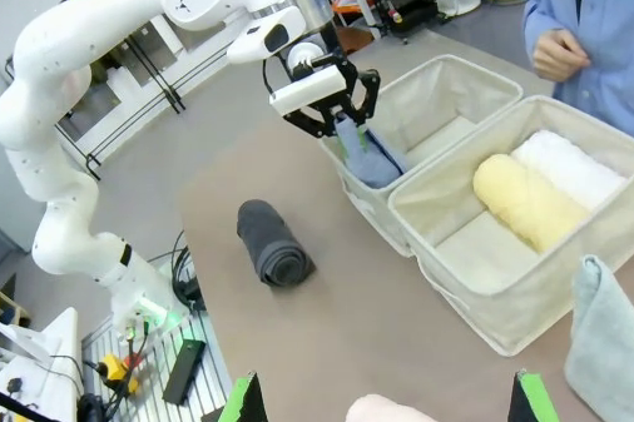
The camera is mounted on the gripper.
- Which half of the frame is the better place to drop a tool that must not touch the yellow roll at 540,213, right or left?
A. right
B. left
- B. left
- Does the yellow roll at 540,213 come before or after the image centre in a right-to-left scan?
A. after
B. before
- B. before
